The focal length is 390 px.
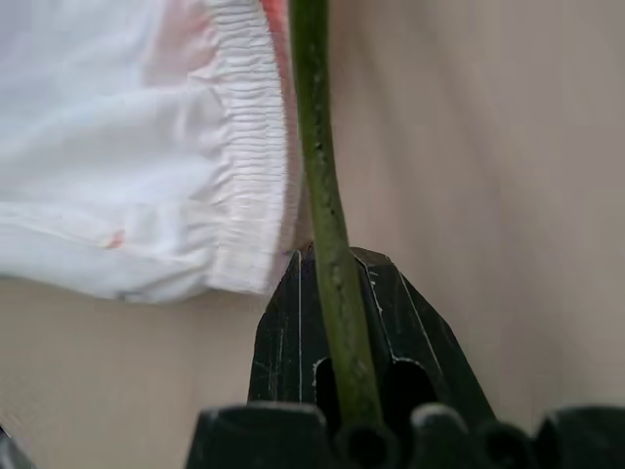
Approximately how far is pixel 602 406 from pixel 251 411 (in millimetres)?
47

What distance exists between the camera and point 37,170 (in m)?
0.171

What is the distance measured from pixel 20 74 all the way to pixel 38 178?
5.8cm

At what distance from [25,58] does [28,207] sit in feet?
0.259

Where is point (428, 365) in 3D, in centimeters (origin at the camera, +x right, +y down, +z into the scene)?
(1.9, 2.0, 5.9)

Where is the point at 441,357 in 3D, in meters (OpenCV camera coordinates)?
(0.021, 0.020, 0.061)

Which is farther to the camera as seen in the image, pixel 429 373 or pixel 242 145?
pixel 242 145

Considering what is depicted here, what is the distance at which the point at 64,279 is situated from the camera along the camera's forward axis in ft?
0.507

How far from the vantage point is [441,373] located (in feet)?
0.193

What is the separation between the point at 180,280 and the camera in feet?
0.463

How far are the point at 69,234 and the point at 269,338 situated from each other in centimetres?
13.0

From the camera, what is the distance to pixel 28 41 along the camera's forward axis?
0.190 m

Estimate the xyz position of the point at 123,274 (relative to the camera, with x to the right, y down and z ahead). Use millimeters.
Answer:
(-70, 15, 146)

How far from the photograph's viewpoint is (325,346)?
0.199ft

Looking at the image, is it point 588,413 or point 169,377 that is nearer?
point 588,413

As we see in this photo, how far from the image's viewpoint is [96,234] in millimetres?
152

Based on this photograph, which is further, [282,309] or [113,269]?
[113,269]

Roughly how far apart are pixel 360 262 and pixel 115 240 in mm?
113

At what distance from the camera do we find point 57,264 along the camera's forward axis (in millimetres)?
154

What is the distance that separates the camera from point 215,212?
142 mm

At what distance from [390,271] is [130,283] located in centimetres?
11.0
